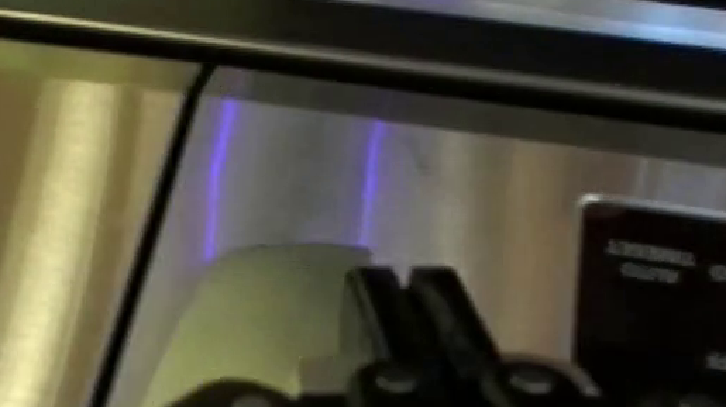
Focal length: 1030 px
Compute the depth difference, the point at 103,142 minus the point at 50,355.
Roughly 3.2 centimeters farther from the camera.
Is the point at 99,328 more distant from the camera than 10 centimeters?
Yes.
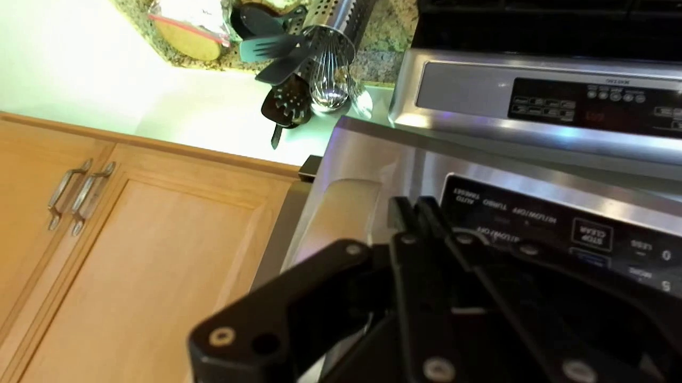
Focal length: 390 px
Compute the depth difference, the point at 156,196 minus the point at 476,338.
Roughly 52.2 centimeters farther from the camera.
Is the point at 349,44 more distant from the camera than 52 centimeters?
Yes.
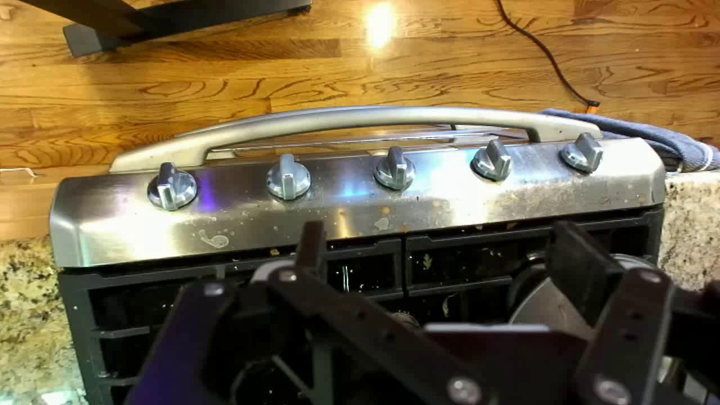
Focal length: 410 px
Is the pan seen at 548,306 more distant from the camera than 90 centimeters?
No.
